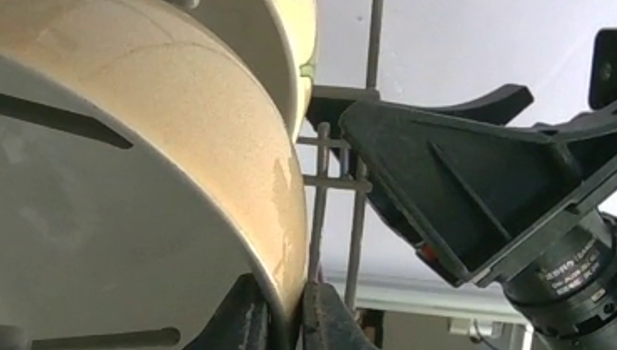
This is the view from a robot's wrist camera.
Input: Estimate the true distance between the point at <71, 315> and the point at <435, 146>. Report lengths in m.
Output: 0.153 m.
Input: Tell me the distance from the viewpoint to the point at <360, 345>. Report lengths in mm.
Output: 98 mm.
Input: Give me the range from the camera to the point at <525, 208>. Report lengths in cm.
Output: 28.8 cm.
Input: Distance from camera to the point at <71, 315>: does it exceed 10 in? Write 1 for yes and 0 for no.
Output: 0
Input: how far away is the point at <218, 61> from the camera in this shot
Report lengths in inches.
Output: 5.2 in.
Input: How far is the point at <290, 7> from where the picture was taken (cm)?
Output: 18.0 cm.
